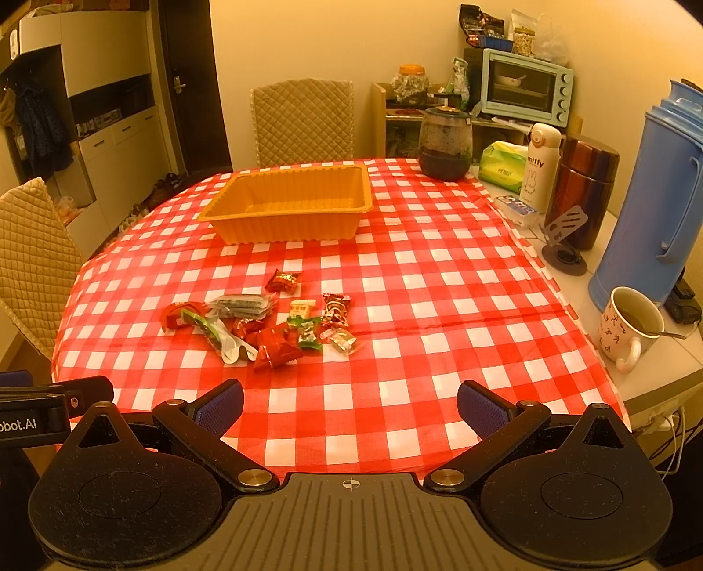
### What's the depth to the spot at pixel (348, 149)?
Roughly 1.307 m

### Can you see whether the spot at pixel (593, 341) or the spot at pixel (297, 437) is farther from the camera?
The spot at pixel (593, 341)

### Find the depth of the spot at pixel (164, 95).
Roughly 2.350 m

### In this picture, how far from the camera is the spot at pixel (151, 170)?
Roughly 2.484 m

### Where along the depth axis is the spot at pixel (596, 249), counting from the camera?
Roughly 0.497 m

### Along the viewing direction, how far away is the spot at pixel (341, 23)?
Roughly 1.082 m

